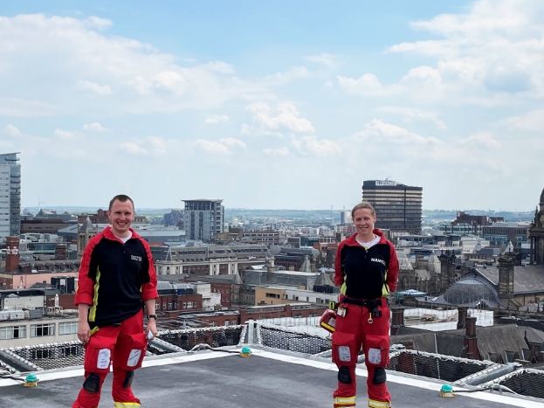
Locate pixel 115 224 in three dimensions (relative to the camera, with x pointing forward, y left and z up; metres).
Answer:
(9.93, 1.73, -0.23)

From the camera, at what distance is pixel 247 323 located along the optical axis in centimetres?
1641

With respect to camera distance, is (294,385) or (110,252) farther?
(294,385)

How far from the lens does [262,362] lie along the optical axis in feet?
47.1

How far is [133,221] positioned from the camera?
1058 centimetres

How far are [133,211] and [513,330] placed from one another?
74.6m

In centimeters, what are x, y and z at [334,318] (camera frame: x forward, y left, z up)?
(1112, -77, -142)

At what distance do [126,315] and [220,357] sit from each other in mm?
4977

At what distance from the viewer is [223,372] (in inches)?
525

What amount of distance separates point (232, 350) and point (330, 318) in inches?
165

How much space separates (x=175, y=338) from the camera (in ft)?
55.8

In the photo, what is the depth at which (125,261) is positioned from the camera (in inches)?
388

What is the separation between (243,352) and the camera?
14.9 metres

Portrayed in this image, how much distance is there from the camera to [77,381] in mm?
12499

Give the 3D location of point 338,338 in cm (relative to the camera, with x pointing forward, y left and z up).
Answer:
(1076, -79, -161)

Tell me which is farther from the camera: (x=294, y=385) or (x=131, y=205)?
(x=294, y=385)

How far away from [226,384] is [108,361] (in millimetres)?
3181

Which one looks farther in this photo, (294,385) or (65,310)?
(65,310)

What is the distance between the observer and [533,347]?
7750 centimetres

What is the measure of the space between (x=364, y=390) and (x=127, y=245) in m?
4.23

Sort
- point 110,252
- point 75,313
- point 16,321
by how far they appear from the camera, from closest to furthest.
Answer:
point 110,252
point 16,321
point 75,313

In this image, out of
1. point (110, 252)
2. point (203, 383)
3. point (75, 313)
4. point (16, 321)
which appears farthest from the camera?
point (75, 313)

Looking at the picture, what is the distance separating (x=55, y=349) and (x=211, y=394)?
4.94m
